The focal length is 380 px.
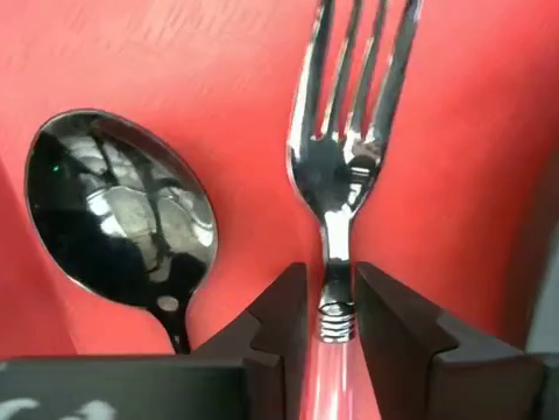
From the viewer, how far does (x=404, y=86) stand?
0.101 meters

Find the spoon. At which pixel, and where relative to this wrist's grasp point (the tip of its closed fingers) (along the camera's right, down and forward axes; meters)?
(124, 222), offset (-0.049, -0.018, -0.023)

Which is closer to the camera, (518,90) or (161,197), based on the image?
(161,197)

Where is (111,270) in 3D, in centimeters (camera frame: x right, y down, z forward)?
(-3.9, 1.4, 9.0)

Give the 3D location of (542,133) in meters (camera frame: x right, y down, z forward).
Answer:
(0.080, -0.023, 0.111)

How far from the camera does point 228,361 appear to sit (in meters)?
0.035

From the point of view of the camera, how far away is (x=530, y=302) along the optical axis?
8.1 cm

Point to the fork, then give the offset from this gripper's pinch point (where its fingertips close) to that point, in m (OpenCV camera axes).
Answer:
(340, 175), offset (0.001, -0.029, -0.012)

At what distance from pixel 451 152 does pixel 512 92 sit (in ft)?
0.084

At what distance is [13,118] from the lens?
90mm

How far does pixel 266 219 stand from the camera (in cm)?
10.5

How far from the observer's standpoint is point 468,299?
0.121 metres

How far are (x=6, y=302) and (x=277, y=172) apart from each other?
0.072 meters

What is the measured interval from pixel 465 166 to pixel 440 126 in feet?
0.048

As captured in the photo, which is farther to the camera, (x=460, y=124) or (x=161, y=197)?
(x=460, y=124)

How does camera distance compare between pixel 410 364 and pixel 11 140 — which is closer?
pixel 410 364

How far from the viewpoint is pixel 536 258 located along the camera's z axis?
0.085m

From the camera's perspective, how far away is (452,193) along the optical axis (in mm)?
110

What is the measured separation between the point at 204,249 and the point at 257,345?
36 millimetres
